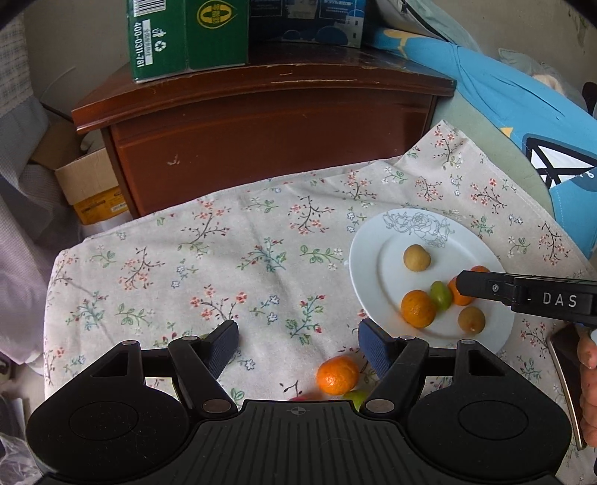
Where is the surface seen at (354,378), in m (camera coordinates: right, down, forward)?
(0.040, 0.088, 0.186)

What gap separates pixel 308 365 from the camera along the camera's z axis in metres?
0.214

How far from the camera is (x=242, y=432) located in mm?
51

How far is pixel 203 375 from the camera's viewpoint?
0.074 meters

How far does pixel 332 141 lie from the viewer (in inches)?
13.51

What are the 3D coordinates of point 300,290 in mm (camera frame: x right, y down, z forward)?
(1, 31, 262)

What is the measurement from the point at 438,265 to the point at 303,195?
0.181 metres

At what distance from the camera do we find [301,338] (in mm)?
230

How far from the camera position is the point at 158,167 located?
0.272 metres

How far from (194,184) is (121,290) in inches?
5.88

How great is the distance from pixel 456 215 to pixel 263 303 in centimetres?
28.8

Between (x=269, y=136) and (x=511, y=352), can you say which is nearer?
(x=511, y=352)

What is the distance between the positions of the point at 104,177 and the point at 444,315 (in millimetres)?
498

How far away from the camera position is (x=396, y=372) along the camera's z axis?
3.00 inches

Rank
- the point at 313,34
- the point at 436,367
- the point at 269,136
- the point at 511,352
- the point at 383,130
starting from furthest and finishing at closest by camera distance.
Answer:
the point at 313,34 > the point at 383,130 > the point at 269,136 > the point at 511,352 > the point at 436,367

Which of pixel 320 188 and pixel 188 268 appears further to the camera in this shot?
pixel 320 188

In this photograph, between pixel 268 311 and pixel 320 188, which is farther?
pixel 320 188

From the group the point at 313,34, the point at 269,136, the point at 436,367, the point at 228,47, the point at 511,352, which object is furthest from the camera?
the point at 313,34

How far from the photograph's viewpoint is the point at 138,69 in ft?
0.597

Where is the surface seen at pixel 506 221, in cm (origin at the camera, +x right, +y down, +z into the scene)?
(28.3, -4.9, 30.2)

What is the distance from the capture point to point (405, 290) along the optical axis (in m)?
0.263

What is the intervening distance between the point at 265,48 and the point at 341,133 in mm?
175

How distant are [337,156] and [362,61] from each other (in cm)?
13.9
